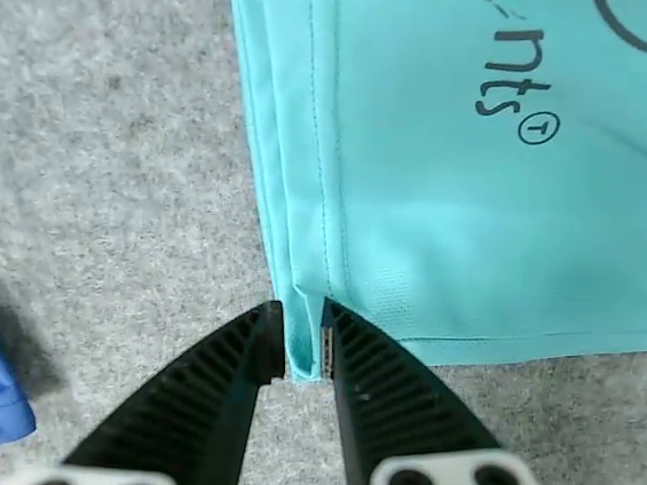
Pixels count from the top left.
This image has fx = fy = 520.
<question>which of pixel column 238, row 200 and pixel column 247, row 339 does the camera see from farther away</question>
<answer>pixel column 238, row 200</answer>
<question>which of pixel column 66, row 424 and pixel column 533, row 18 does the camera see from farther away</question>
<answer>pixel column 66, row 424</answer>
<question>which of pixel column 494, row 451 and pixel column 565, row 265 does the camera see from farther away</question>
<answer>pixel column 565, row 265</answer>
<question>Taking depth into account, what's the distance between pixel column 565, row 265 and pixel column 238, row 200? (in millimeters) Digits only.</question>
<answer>105</answer>
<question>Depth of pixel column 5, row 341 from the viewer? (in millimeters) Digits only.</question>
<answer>187</answer>
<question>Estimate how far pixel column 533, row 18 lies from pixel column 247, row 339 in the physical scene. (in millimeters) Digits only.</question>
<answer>112</answer>
